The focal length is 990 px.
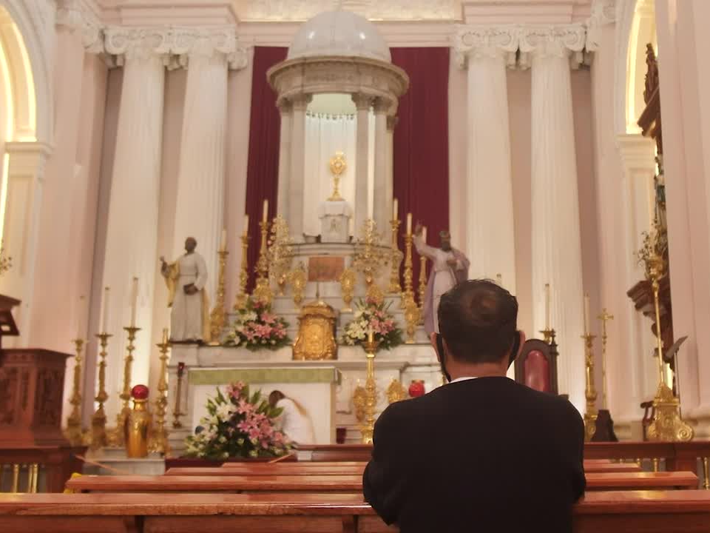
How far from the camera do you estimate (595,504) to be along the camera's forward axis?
2.84 m

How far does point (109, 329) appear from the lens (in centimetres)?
1634

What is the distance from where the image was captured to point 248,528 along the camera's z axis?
308cm

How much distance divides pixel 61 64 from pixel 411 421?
49.6 feet

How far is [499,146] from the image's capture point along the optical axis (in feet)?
56.7

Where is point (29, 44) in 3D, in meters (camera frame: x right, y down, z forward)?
(-5.15, -3.52, 15.63)

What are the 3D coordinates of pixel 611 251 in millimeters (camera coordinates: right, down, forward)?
(4179, -247, 16230)

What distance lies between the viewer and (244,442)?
8324mm

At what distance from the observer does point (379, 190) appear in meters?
15.8

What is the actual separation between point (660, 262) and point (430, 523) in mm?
8824

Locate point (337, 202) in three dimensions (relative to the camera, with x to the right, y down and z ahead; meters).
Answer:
(-0.28, -1.02, 15.81)

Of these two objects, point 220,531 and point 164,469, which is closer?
point 220,531

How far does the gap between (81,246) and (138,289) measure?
1.47 m

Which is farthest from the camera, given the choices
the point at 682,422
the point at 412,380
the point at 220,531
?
the point at 412,380

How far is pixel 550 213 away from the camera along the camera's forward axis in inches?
659

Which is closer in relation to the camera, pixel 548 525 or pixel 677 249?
pixel 548 525

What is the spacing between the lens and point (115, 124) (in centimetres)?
1844

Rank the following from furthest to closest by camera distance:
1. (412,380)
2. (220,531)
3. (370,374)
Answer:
(412,380)
(370,374)
(220,531)

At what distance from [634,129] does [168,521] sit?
45.7 ft

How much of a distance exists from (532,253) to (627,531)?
14396 millimetres

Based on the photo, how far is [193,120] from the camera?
1746cm

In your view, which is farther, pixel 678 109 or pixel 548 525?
pixel 678 109

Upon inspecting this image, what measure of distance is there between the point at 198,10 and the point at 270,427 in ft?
37.7
